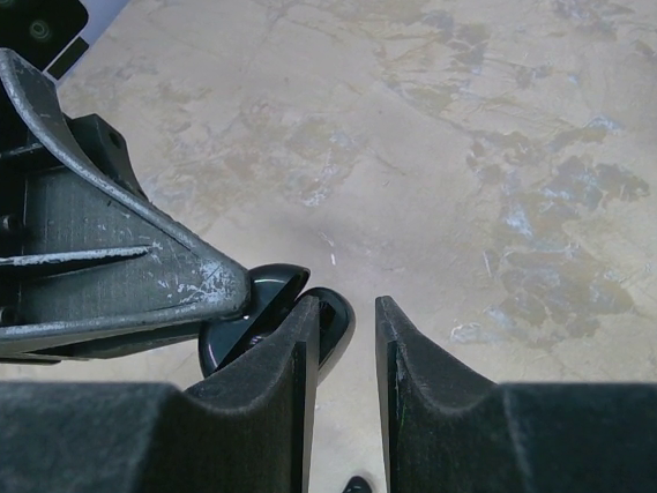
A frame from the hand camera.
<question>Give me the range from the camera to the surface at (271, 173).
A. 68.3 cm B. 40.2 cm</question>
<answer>B. 40.2 cm</answer>
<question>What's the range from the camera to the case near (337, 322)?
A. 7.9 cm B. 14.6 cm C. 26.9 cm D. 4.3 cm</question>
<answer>B. 14.6 cm</answer>
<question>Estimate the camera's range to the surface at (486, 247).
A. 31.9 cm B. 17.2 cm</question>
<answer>A. 31.9 cm</answer>
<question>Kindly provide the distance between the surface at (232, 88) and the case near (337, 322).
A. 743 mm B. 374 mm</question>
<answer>B. 374 mm</answer>
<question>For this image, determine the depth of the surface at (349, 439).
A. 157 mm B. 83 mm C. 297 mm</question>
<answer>C. 297 mm</answer>
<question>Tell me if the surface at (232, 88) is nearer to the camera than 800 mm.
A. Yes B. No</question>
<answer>A. Yes</answer>
